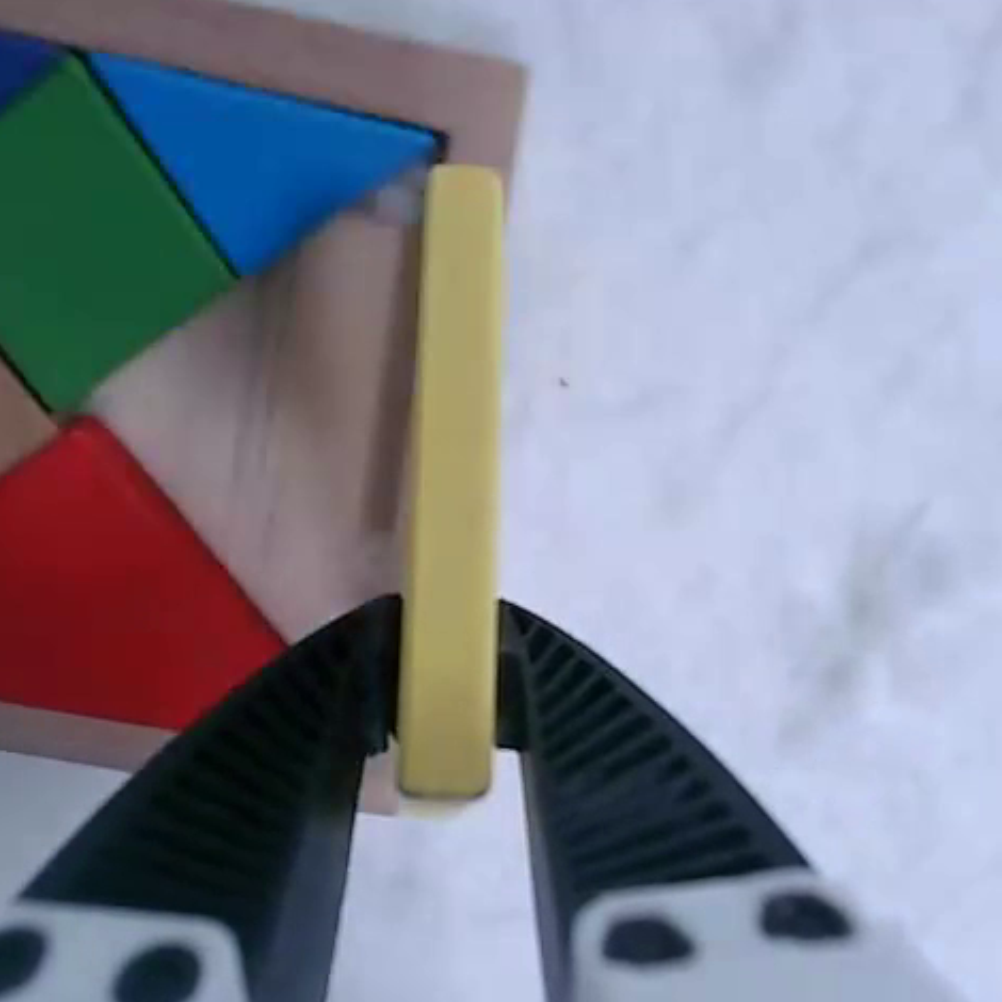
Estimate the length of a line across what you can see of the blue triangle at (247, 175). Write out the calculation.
Real span ≈ 2.5 cm
Edge pixels: (228, 260), (267, 92)
Apparent span = sqrt((267 - 228)^2 + (260 - 92)^2) = 172 px
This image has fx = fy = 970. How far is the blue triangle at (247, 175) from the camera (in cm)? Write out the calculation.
Distance from the camera = focal length * real span / apparent span = 970 * 2.5 / 172 = 14.1 cm
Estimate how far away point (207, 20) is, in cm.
14.2
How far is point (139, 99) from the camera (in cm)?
14.3
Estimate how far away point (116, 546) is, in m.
0.162
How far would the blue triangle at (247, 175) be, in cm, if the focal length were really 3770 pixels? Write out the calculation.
Distance from the camera = focal length * real span / apparent span = 3770 * 2.5 / 172 = 54.8 cm
